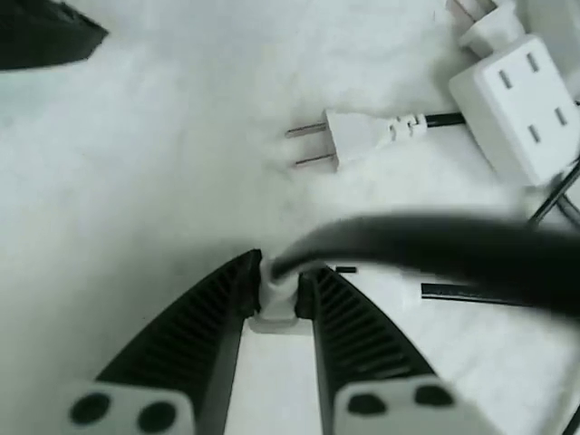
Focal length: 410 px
depth of pixel [441, 92]: 162 millimeters
depth of pixel [546, 223]: 155 millimeters
depth of pixel [103, 87]: 155 millimeters
depth of pixel [160, 169]: 151 millimeters
